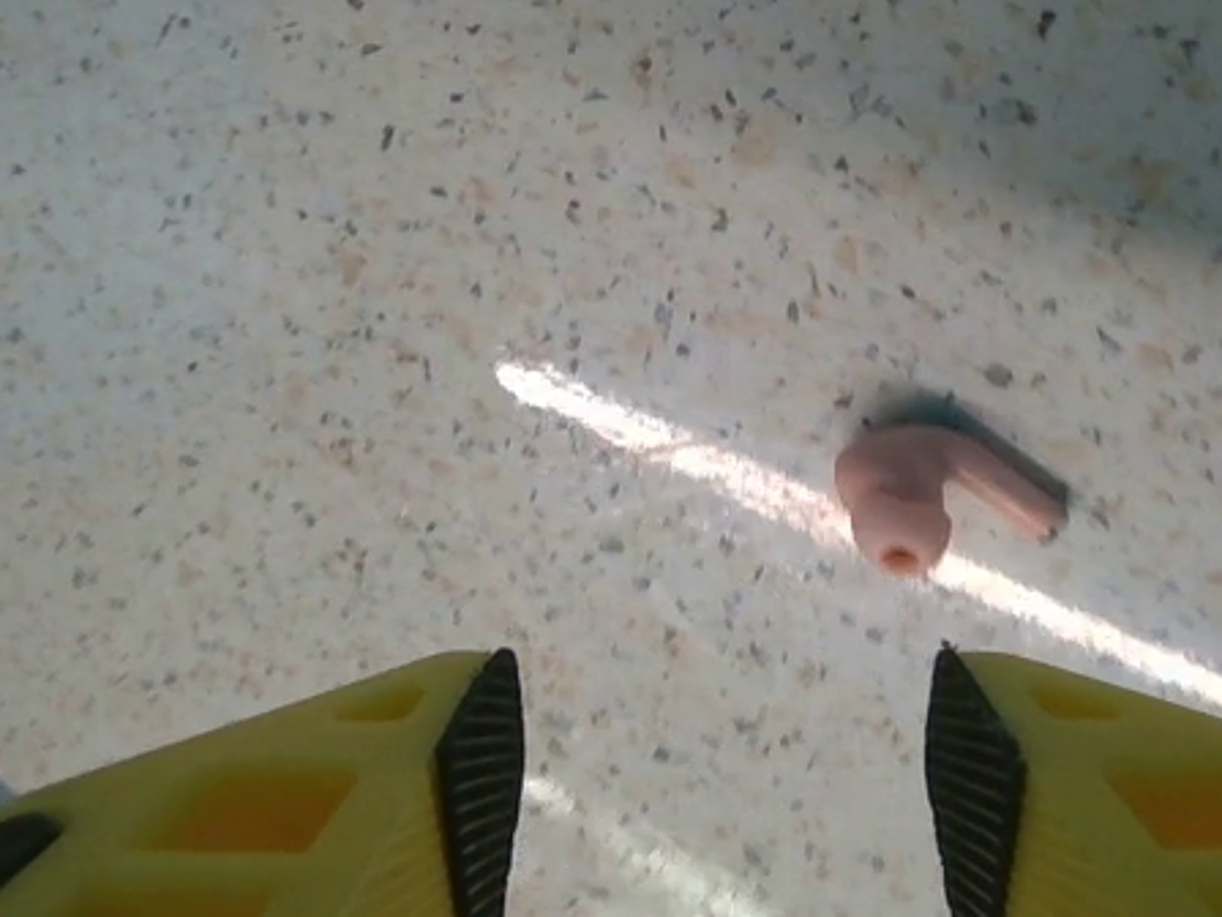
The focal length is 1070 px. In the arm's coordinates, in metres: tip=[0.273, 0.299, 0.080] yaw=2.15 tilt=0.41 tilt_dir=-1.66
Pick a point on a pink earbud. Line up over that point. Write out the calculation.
Pink earbud: pixel (926, 492)
Going straight down, the gripper lands at: (865, 462)
Gap right in the image ≈ 0.009 m
Gap up in the image ≈ -0.002 m
Image right, in the arm's axes = (cos(yaw), sin(yaw)) = (cos(2.15), sin(2.15)) = (-0.547, 0.837)
Image up, in the arm's axes = (-sin(yaw), cos(yaw)) = (-0.837, -0.547)
Move = gap right × image right + gap up × image up = 0.009 × (-0.547, 0.837) + (-0.002) × (-0.837, -0.547) = (-0.003, 0.009) m
Goal = tip + move = (0.273, 0.299) + (-0.003, 0.009) = (0.270, 0.308) m
Distance to move = √((-0.003)² + 0.009²) = 0.009 m
Lined up before moving (within 0.02 m)? 0.009 < 0.02, so yes
